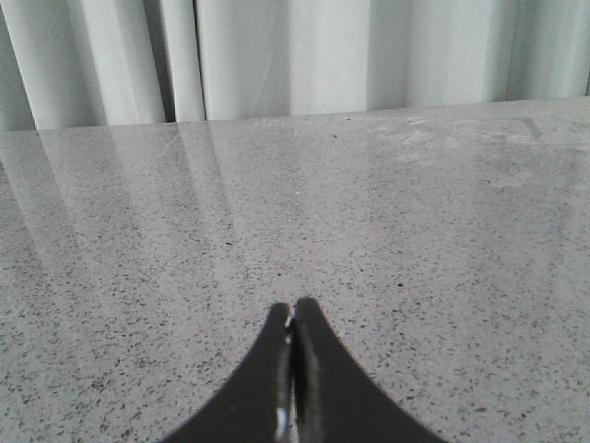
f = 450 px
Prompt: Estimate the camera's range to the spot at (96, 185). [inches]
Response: I'd say 18 in.

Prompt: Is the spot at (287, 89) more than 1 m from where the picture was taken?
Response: No

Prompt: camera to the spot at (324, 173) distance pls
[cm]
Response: Looks like 44 cm.

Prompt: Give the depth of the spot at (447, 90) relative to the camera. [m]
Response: The camera is 0.64 m from the spot at (447, 90).

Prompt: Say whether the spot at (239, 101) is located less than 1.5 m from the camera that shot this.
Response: Yes

